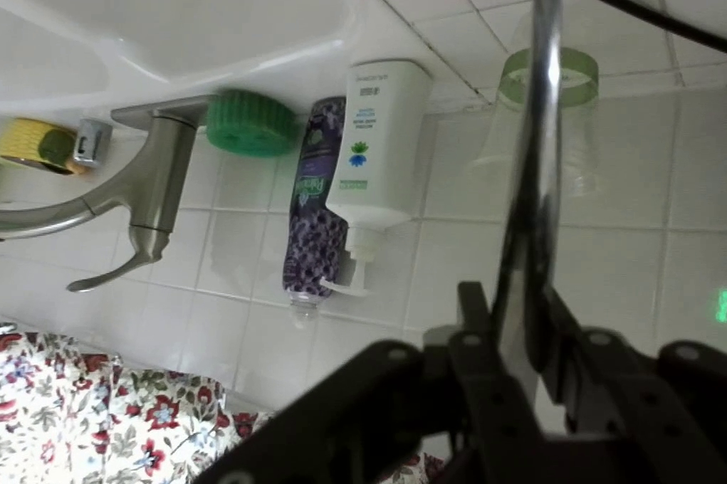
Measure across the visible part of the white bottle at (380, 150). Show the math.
Actual span ≈ 20.3 cm
Endpoints: (353, 295), (397, 60)
Span in the image = √((397 - 353)² + (295 - 60)²) = 239 px
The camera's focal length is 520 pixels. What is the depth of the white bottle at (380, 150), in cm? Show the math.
Depth = focal length · actual span / span in the image = 520 · 20.3 / 239 = 44.2 cm
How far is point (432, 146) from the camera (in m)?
0.534
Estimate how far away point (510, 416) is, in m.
0.092
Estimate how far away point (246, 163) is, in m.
0.675
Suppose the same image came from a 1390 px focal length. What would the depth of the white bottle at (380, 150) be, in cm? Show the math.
Depth = focal length · actual span / span in the image = 1390 · 20.3 / 239 = 118.1 cm
